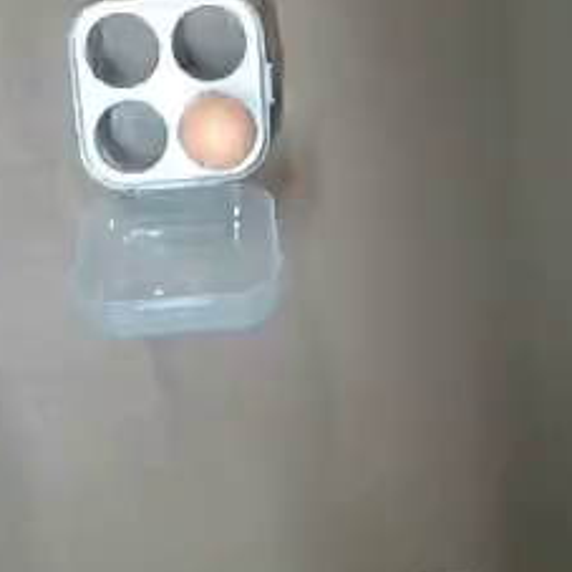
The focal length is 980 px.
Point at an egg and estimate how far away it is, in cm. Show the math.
Location: (220, 129)
Opposite edges: (194, 105), (241, 161)
Size in pixels = √((241 − 194)² + (161 − 105)²) = 73 px
Actual size ≈ 3.8 cm
Distance from the camera = focal length × actual size / size in pixels = 980 × 3.8 / 73 = 51.0 cm
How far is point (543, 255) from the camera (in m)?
0.57
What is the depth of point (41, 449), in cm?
61.5
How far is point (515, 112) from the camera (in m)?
0.55
